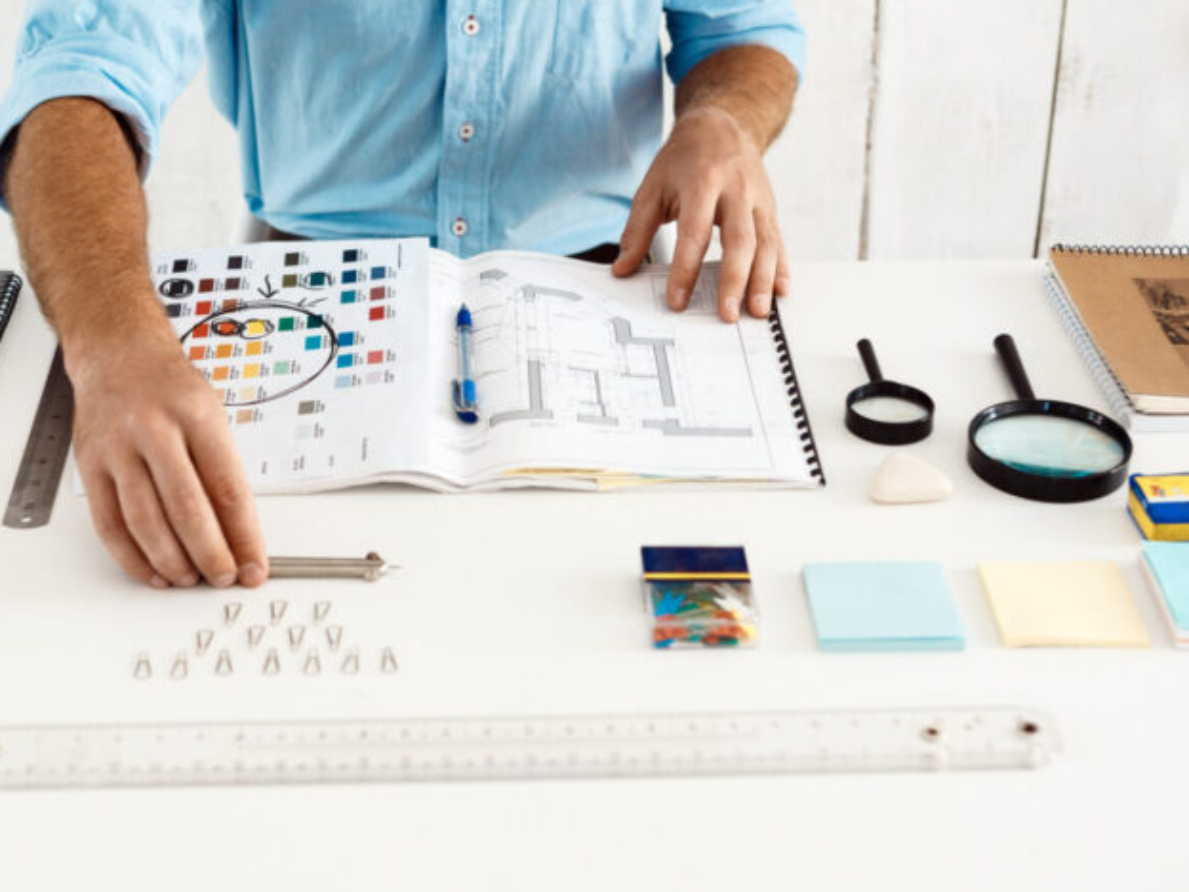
How distant is the open spiral-bound book near (x=536, y=372) from the large magnifying glass near (x=1045, y=443)?
=> 29 centimeters.
What's the real length of the open spiral-bound book, longest dimension?
=> 37 centimeters.
i need the depth for the large magnifying glass near (x=1045, y=443)
=> 141 centimeters.
